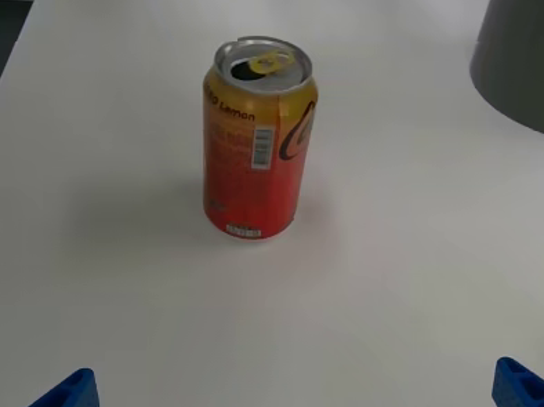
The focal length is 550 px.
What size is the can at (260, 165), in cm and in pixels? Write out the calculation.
Physical size ≈ 12.8 cm
Endpoints: (260, 36), (260, 237)
Apparent size = 237 - 36 = 201 px
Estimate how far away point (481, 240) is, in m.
0.404
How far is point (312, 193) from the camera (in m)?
0.409
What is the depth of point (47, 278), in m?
0.324
